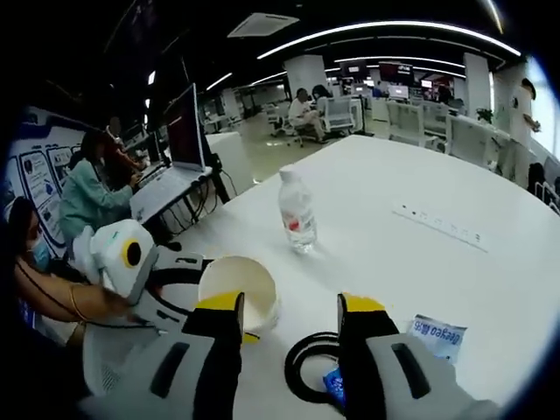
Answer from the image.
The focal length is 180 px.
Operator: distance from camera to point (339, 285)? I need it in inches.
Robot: 11.7 inches
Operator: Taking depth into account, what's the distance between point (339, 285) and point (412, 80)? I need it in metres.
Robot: 3.438 metres
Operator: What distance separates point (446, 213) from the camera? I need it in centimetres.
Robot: 35.5 centimetres
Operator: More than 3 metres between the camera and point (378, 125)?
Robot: yes
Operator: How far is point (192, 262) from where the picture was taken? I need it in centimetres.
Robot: 18.2 centimetres
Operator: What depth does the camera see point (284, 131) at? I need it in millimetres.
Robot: 4129 millimetres
